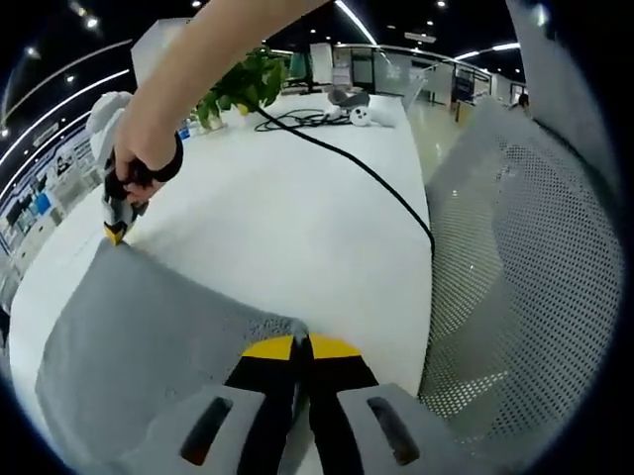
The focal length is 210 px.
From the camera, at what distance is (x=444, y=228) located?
20.5 cm

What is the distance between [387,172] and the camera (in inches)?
12.27

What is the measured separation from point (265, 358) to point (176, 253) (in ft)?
0.617

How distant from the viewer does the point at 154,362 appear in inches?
4.42

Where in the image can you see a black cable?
[376,178]

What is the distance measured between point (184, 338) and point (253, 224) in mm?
147

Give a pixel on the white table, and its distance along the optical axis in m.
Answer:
(287,218), 0.239 m

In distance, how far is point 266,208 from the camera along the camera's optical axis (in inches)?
10.10

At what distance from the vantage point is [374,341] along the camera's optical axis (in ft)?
0.437

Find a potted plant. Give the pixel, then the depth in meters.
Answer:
(243, 85), 0.505 meters

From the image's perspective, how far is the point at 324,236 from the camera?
0.703 ft

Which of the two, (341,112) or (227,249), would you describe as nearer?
(227,249)

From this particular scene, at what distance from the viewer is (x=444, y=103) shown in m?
3.991

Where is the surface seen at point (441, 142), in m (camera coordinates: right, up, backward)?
(2.004, 1.505, -2.541)

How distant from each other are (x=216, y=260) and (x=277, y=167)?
210mm

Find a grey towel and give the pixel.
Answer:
[149, 336]

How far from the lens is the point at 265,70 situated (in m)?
0.505

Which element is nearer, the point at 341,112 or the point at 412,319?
the point at 412,319

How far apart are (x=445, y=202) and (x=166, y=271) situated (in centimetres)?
33.8

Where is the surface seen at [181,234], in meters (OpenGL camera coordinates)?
(-0.167, 0.008, -0.232)

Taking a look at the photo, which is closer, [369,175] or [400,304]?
[400,304]
